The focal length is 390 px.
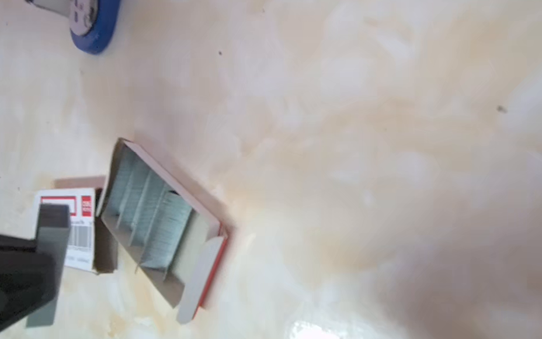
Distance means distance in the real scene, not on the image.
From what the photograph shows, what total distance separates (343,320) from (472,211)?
0.173ft

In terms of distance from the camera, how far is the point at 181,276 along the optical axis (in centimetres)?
17.6

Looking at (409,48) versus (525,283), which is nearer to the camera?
(525,283)

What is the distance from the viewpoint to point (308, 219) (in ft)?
0.448

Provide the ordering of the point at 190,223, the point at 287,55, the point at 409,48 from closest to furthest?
1. the point at 409,48
2. the point at 287,55
3. the point at 190,223

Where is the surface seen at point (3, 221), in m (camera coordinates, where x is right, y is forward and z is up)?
(-0.193, 0.300, -0.035)

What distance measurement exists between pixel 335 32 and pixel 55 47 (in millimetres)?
204

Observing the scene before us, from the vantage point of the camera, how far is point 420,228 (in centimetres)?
11.2

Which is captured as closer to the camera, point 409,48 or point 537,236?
point 537,236

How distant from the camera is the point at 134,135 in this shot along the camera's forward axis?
0.663 ft

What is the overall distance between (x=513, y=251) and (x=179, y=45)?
0.501 ft

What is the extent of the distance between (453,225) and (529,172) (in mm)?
23

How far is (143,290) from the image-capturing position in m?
0.195

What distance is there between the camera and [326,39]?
0.439 ft

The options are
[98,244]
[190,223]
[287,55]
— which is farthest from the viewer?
[98,244]

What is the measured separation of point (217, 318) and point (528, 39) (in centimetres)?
14.1

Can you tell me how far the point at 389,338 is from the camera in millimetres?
117

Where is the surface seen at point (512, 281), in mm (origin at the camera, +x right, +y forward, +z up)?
(63, 97, -27)

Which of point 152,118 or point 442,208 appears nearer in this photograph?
point 442,208

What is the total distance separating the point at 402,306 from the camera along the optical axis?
11.5cm

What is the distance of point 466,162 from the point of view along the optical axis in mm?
105

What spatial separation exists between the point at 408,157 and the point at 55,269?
11.0 cm

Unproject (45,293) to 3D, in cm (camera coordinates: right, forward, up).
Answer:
(-6.6, 12.2, -3.5)
